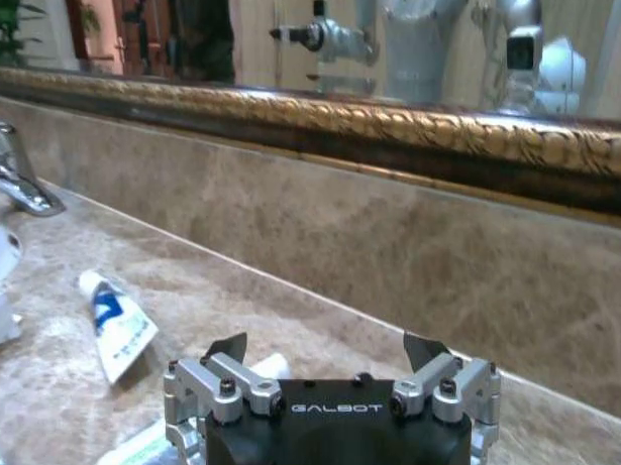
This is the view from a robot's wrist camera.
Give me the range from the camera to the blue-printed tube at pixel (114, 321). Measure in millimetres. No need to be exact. It's about 348 millimetres away.
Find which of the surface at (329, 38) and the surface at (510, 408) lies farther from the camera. The surface at (329, 38), by depth.
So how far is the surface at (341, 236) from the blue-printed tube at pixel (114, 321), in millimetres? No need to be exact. roughly 256 millimetres
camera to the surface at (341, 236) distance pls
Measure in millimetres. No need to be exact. I'd say 371 millimetres.
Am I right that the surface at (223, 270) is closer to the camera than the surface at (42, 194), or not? yes
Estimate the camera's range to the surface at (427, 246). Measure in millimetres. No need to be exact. That's 324 millimetres.
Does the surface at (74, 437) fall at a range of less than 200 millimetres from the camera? no
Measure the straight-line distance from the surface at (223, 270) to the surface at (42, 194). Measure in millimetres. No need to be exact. 416 millimetres
